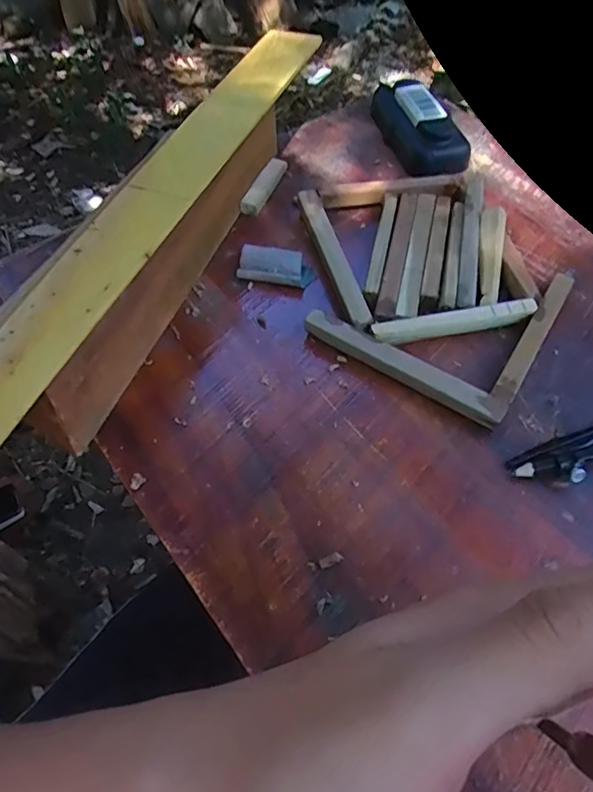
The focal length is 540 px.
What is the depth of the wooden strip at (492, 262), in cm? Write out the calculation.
Edge pixels: (495, 206), (489, 305)
True span: about 6.2 cm
Span in pixels = sqrt((495 - 489)^2 + (305 - 206)^2) = 99 px
Distance from the camera = focal length * true span / span in pixels = 540 * 6.2 / 99 = 33.8 cm
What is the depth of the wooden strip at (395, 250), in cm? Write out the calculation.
Edge pixels: (408, 193), (383, 318)
True span: about 8.4 cm
Span in pixels = sqrt((408 - 383)^2 + (318 - 193)^2) = 127 px
Distance from the camera = focal length * true span / span in pixels = 540 * 8.4 / 127 = 35.7 cm
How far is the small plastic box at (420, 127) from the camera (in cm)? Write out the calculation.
Edge pixels: (395, 82), (453, 174)
True span: about 8.6 cm
Span in pixels = sqrt((453 - 395)^2 + (174 - 82)^2) = 109 px
Distance from the camera = focal length * true span / span in pixels = 540 * 8.6 / 109 = 42.6 cm
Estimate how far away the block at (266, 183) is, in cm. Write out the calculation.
Edge pixels: (282, 159), (245, 214)
True span: about 4.9 cm
Span in pixels = sqrt((282 - 245)^2 + (214 - 159)^2) = 66 px
Distance from the camera = focal length * true span / span in pixels = 540 * 4.9 / 66 = 40.1 cm
